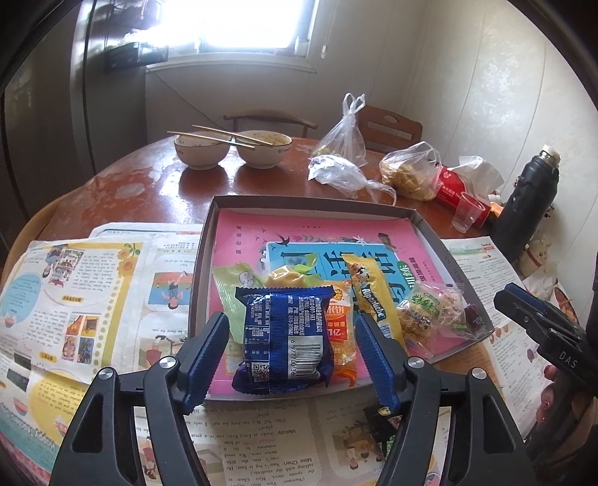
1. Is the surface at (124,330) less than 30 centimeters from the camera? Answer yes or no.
Yes
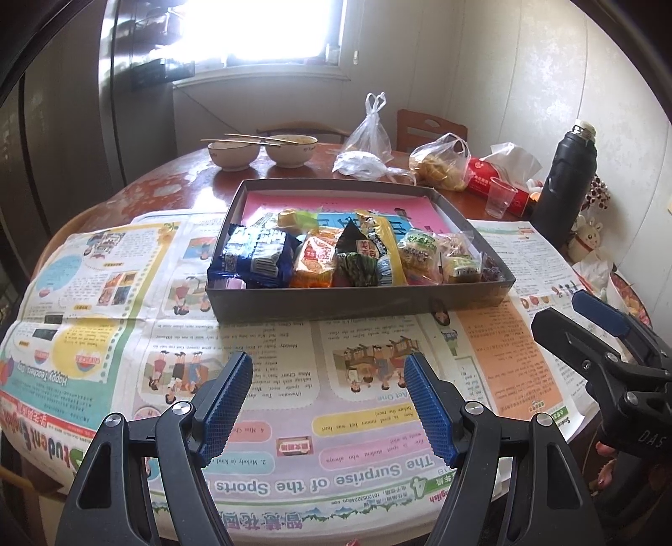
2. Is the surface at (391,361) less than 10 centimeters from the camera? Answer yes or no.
No
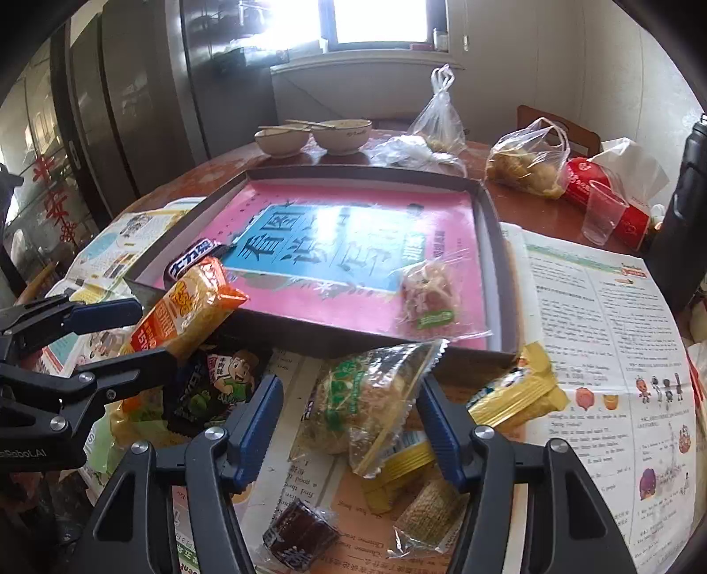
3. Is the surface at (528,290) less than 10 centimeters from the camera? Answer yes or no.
No
